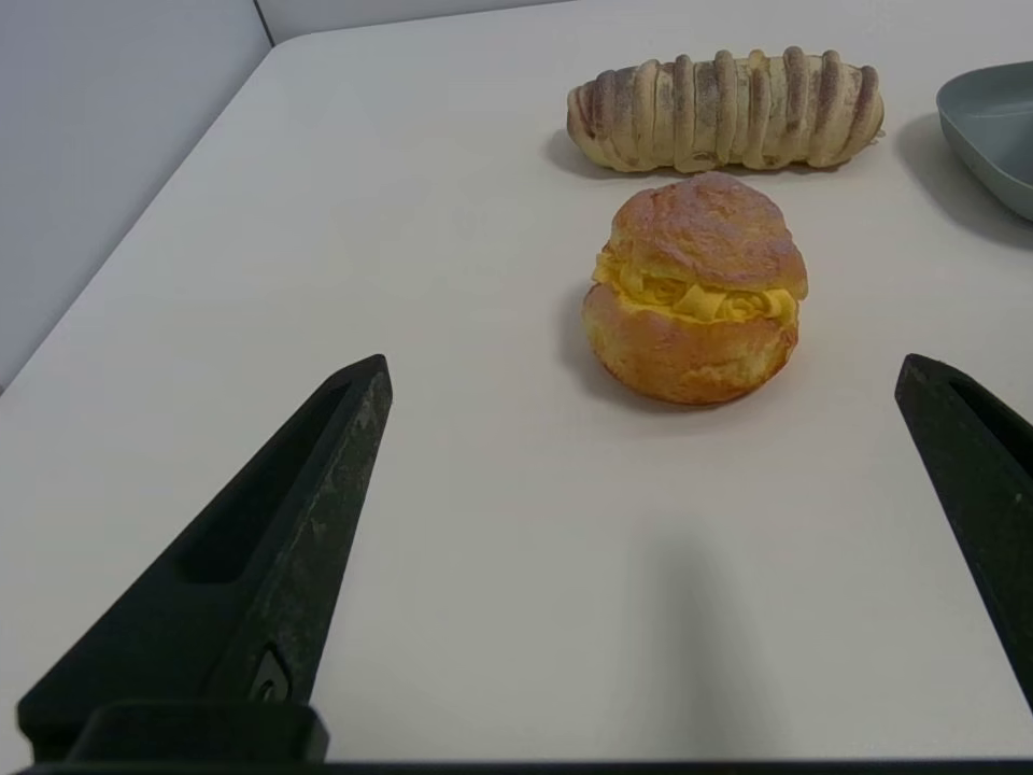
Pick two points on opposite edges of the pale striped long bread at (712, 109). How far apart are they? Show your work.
Real size ≈ 14.7 cm
Edge pixels: (568, 115), (883, 104)
Size in the image = √((883 − 568)² + (115 − 104)²) = 315 px
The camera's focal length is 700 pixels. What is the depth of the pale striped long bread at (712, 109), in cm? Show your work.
Distance = focal length × real size ÷ size in the image = 700 × 14.7 ÷ 315 = 32.7 cm
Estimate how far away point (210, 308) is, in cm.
30.8
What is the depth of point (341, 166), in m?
0.395
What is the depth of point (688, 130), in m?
0.322
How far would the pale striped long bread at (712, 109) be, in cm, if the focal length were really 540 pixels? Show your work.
Distance = focal length × real size ÷ size in the image = 540 × 14.7 ÷ 315 = 25.2 cm
